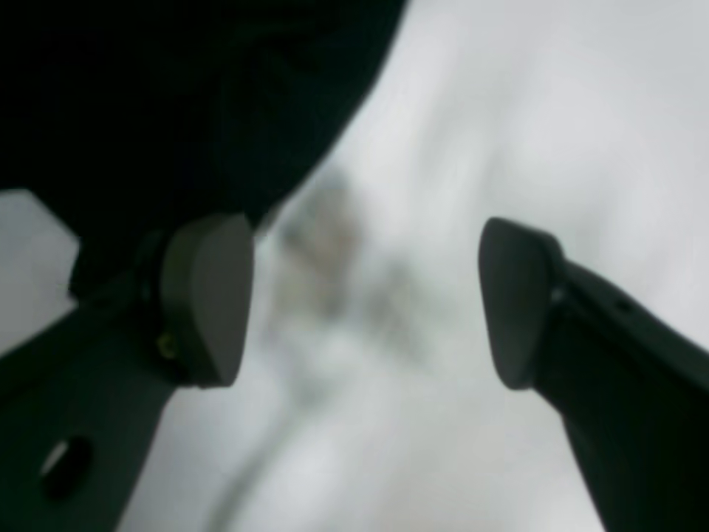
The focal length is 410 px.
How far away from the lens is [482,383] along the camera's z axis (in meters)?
0.20

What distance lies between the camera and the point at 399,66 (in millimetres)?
249

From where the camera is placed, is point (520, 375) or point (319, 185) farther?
point (319, 185)

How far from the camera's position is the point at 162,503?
0.678 ft

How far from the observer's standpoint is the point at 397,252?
0.738 ft

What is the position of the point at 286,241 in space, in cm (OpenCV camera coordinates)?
(-3.8, -1.4, 23.0)

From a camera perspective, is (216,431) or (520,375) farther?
(216,431)

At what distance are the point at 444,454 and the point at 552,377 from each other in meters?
0.14

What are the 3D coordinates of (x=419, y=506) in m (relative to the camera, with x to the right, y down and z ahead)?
(0.032, 0.117, 0.196)

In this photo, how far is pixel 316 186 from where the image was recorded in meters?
0.23

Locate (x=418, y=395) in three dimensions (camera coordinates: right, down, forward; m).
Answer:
(0.033, 0.066, 0.207)

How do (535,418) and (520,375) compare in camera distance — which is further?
(535,418)

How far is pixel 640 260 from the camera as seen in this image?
0.698ft

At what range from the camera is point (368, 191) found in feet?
0.77

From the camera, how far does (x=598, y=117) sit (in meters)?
0.23

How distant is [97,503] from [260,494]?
0.16 metres

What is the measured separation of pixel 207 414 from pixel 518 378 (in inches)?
6.96

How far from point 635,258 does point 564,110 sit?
9.5cm

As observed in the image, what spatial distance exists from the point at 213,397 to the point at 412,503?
114 mm

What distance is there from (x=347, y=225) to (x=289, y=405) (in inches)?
4.00

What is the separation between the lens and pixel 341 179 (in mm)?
235
